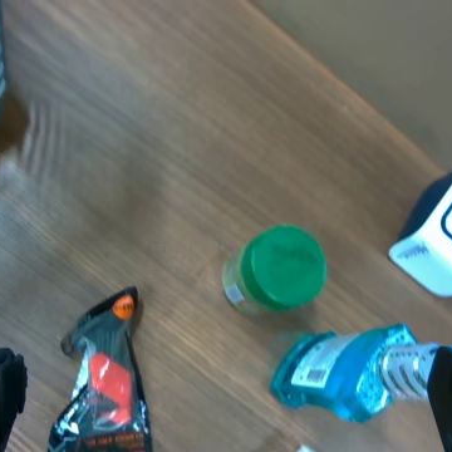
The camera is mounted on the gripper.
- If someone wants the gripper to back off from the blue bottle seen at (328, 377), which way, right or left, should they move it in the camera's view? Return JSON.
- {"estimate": "left"}
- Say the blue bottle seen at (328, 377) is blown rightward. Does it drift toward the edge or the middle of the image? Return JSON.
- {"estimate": "the edge"}
